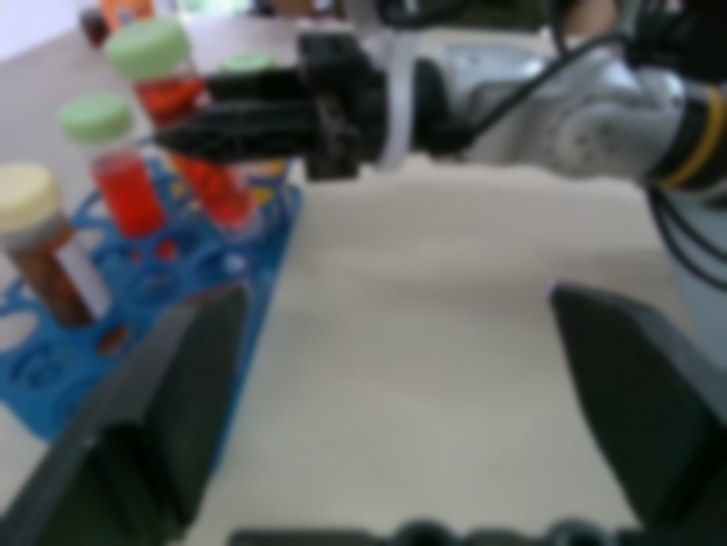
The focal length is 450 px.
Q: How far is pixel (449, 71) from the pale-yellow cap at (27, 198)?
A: 19.6cm
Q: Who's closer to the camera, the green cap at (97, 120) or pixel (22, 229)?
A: Pixel (22, 229)
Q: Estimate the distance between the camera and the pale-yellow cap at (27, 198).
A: 17.9cm
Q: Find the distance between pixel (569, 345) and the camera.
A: 9.5cm
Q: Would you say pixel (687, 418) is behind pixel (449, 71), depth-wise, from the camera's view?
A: No
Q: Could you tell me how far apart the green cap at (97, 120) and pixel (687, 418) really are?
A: 24.5cm
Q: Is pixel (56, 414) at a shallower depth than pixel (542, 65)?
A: Yes
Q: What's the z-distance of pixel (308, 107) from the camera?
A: 20.5cm
